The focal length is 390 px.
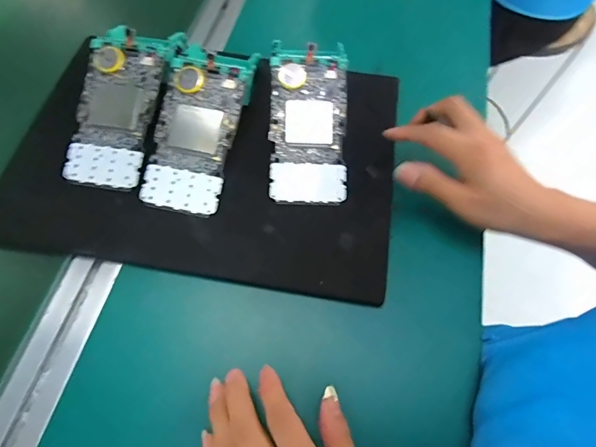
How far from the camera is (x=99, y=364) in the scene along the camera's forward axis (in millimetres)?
336

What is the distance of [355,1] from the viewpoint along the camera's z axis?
659mm

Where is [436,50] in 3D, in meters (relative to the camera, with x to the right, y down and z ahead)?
(0.229, -0.286, 0.650)

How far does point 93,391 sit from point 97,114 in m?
0.240

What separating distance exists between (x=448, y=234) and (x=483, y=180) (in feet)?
0.194

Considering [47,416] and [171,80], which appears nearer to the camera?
[47,416]

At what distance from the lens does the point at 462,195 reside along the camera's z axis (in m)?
0.309

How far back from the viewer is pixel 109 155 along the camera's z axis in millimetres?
346

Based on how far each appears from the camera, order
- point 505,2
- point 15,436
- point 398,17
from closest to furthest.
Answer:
point 15,436
point 398,17
point 505,2

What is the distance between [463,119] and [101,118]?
1.024ft

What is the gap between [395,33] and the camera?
26.28 inches

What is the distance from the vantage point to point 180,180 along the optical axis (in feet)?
1.109

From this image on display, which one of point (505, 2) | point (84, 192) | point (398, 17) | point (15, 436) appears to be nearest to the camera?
point (15, 436)

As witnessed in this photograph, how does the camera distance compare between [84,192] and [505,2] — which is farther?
[505,2]

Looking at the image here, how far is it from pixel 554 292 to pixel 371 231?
0.369 meters

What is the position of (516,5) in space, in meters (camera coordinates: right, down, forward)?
(0.453, -0.453, 0.819)

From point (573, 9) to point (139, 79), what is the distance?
902 mm

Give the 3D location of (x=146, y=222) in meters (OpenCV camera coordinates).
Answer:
(-0.129, -0.001, 0.330)

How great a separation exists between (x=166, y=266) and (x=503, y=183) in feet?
0.891

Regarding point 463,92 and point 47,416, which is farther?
point 463,92

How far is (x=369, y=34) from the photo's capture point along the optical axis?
69.3cm

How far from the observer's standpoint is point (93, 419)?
1.038ft

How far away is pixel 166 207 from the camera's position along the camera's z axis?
334 mm
